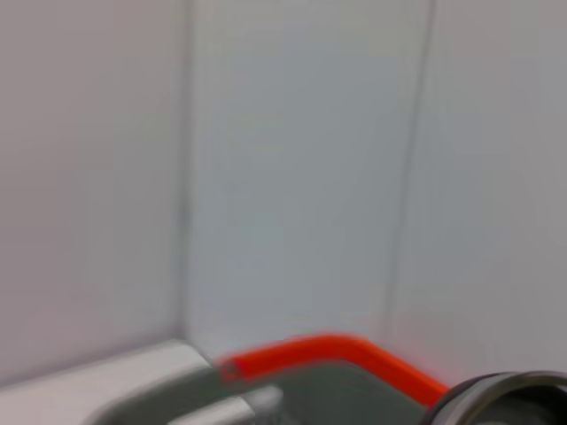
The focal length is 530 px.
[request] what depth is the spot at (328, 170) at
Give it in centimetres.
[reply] 55.4
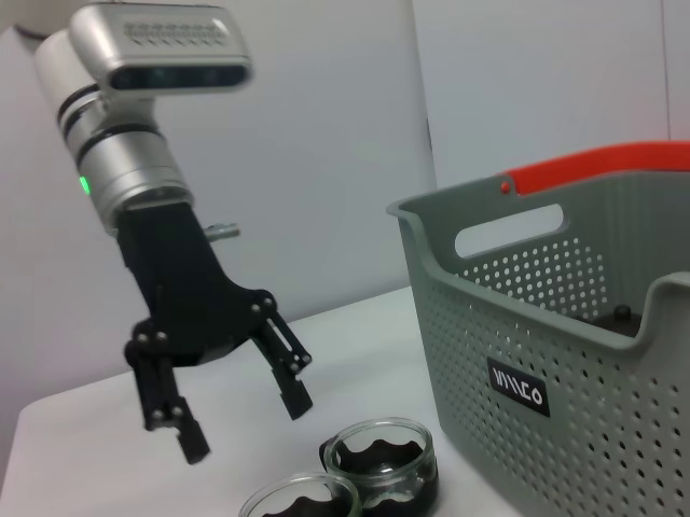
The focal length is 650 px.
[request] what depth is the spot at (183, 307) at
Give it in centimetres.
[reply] 39.4
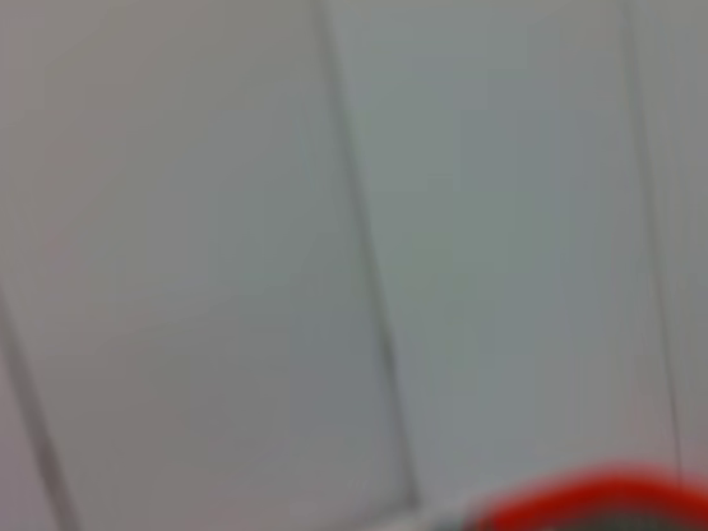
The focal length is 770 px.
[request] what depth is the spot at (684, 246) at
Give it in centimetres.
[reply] 49.6
